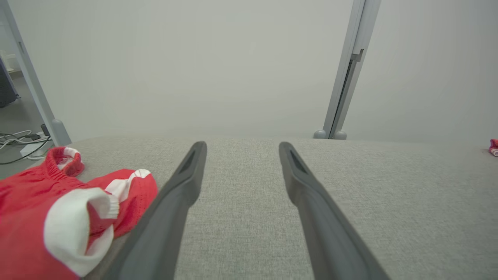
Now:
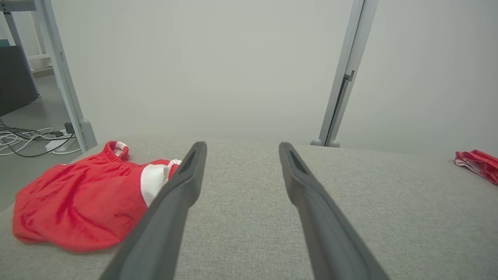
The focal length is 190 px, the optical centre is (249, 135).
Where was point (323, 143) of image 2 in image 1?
[327, 134]
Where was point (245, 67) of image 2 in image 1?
[236, 49]
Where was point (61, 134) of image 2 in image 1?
[38, 137]
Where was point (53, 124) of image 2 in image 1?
[33, 126]
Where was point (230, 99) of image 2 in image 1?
[219, 89]
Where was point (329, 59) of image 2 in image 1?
[334, 37]
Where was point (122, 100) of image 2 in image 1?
[96, 96]
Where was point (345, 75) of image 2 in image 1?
[353, 56]
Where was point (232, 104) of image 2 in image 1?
[223, 95]
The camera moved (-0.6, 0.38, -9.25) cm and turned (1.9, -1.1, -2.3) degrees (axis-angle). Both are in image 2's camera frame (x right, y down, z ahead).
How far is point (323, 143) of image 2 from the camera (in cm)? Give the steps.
In image 1: (327, 134)
Lens distortion: small
With the camera's turn undone = (327, 134) rotated by (-1.9, 1.1, 2.3) degrees = (331, 144)
Disparity in x = 331 - 323 = 8 px, too small to triangulate
Depth by eye ≈ 76.1 cm
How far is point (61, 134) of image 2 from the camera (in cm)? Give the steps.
In image 1: (38, 137)
Lens distortion: too large to triangulate
Depth by eye ≈ 109.7 cm
